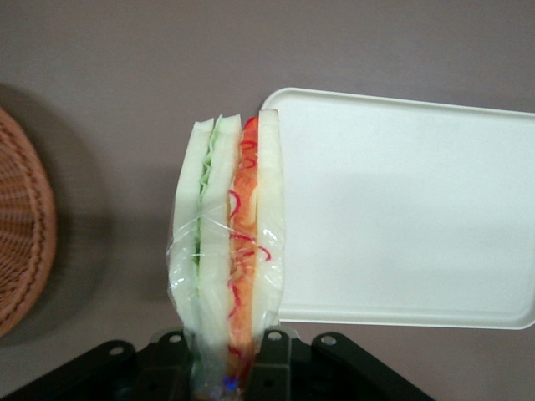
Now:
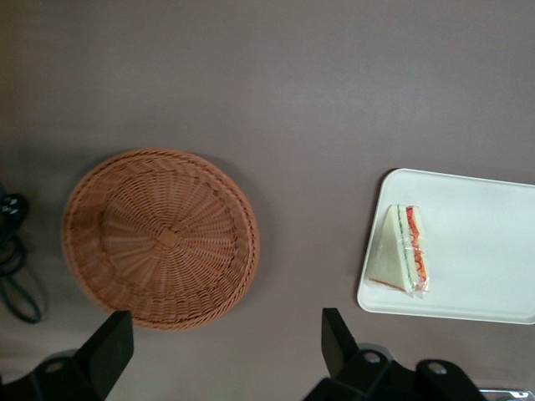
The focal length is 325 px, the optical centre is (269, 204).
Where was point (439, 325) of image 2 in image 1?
[382, 338]
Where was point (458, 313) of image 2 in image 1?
[408, 318]
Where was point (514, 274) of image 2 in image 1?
[482, 252]
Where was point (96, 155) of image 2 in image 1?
out of view
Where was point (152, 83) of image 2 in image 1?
out of view
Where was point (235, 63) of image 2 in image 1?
out of view
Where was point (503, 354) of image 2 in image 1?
[485, 380]
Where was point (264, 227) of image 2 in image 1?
[90, 193]
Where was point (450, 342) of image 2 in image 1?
[402, 364]
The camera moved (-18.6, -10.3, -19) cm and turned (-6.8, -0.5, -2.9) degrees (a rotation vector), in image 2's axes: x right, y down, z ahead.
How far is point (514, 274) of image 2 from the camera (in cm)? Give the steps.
In image 1: (482, 252)
Lens distortion: small
Corrected for the turn = (482, 252) rotated by (6.8, 0.5, 2.9) degrees = (482, 224)
Disparity in y = 224 - 274 = -50 px
Pixels from centre = 224 - 204 = 20 px
Depth = (focal length * move down - pixels from centre * move ahead) / disparity = (325 * (-10.3) - 20 * (-19)) / (-50) = (-3347.5 - (-380)) / (-50) = -2967.5 / (-50) = 59.4 cm
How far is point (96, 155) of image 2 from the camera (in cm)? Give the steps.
In image 1: out of view, so can't triangulate
Depth ≈ 49.8 cm
